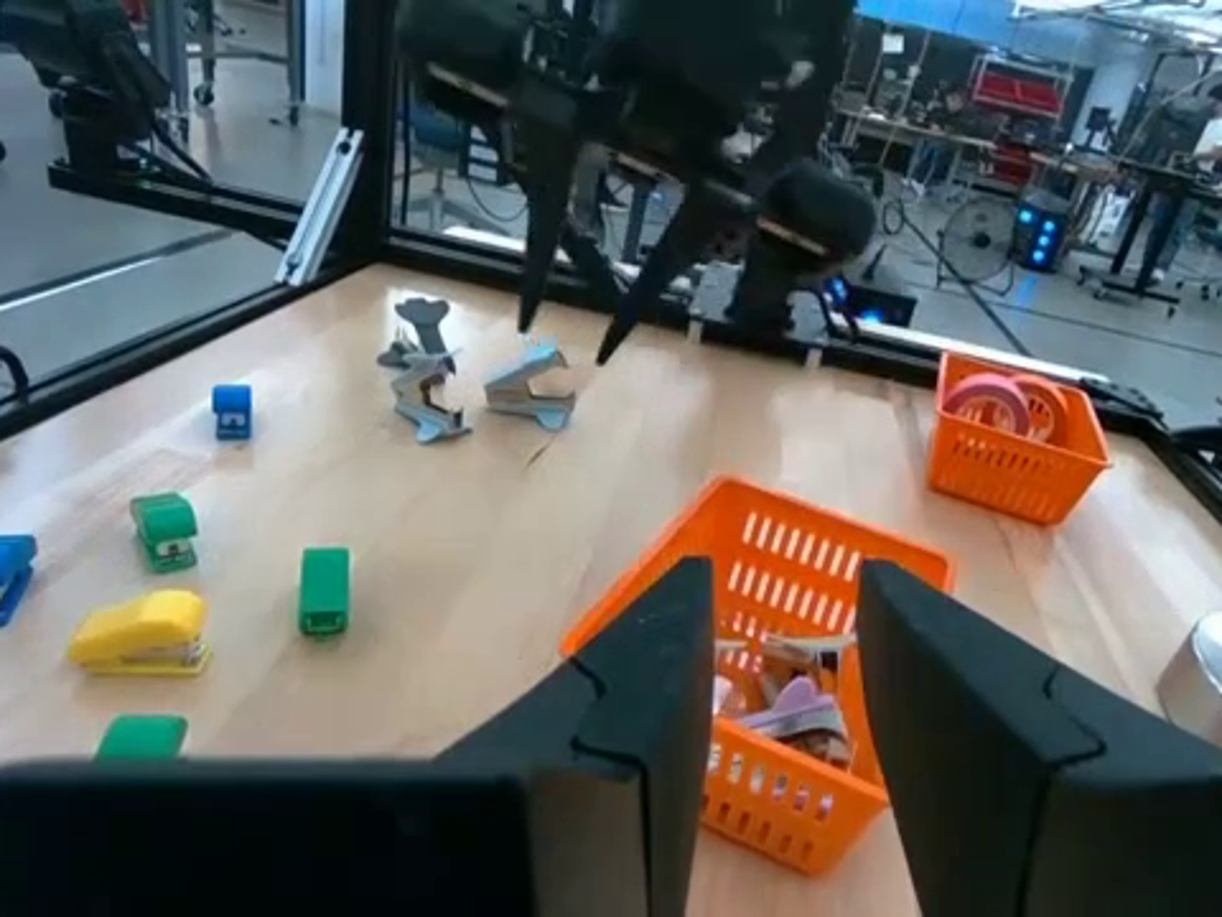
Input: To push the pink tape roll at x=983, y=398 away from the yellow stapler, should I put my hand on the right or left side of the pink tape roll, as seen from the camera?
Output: Left
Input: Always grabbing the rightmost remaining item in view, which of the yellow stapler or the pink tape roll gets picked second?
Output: The yellow stapler
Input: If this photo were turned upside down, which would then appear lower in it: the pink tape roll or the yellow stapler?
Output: The pink tape roll
